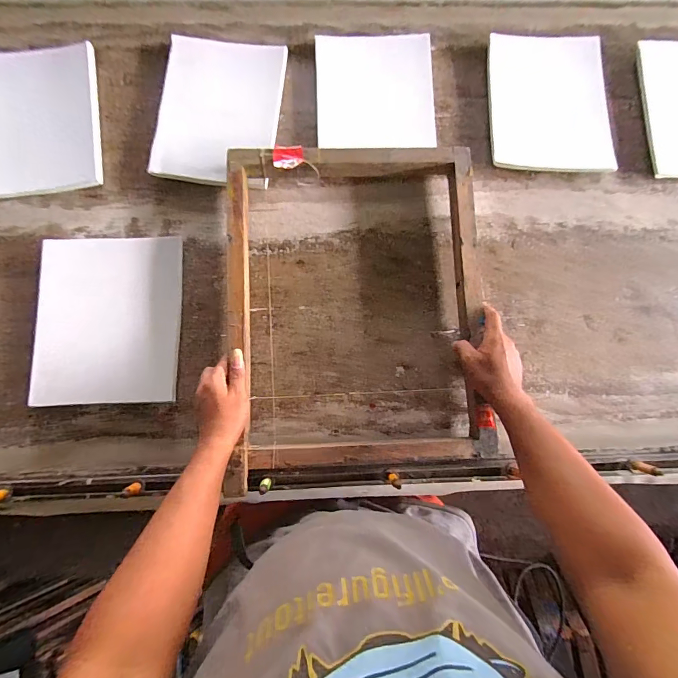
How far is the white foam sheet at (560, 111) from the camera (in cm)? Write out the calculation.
Edge pixels: (552, 37), (552, 171)
Actual size ≈ 24.6 cm
Apparent size = 171 − 37 = 134 px
Focal length ≈ 380 px
Depth = focal length × actual size ÷ apparent size = 380 × 24.6 ÷ 134 = 69.8 cm
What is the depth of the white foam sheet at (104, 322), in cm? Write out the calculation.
Edge pixels: (104, 238), (104, 403)
Actual size ≈ 27.2 cm
Apparent size = 403 − 238 = 165 px
Depth = focal length × actual size ÷ apparent size = 380 × 27.2 ÷ 165 = 62.6 cm
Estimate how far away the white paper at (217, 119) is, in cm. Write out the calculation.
Edge pixels: (226, 41), (203, 184)
Actual size ≈ 25.7 cm
Apparent size = √((226 − 203)² + (184 − 41)²) = 145 px
Depth = focal length × actual size ÷ apparent size = 380 × 25.7 ÷ 145 = 67.4 cm
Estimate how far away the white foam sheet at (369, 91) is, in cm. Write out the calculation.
Edge pixels: (316, 91), (433, 91)
Actual size ≈ 21.4 cm
Apparent size = 433 − 316 = 117 px
Depth = focal length × actual size ÷ apparent size = 380 × 21.4 ÷ 117 = 69.5 cm
